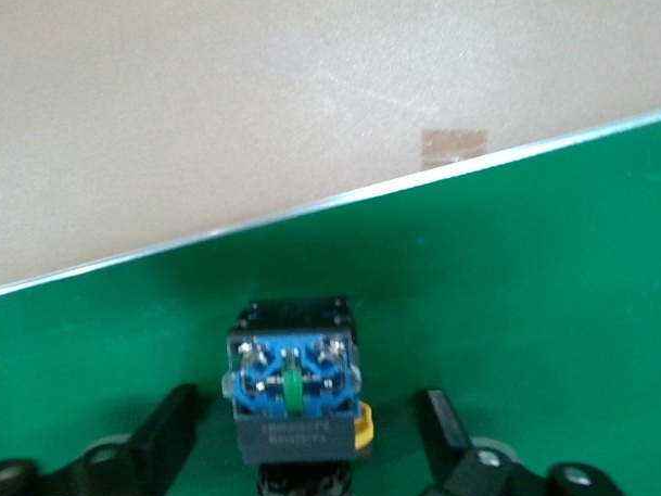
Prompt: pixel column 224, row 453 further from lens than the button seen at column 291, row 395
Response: yes

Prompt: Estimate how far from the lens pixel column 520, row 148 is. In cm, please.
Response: 18.8cm

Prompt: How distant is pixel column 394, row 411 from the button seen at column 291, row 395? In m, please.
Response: 0.043m

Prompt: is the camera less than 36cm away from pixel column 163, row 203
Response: yes

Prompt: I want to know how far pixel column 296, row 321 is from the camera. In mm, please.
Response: 120mm

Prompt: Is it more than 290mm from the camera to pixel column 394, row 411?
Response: no

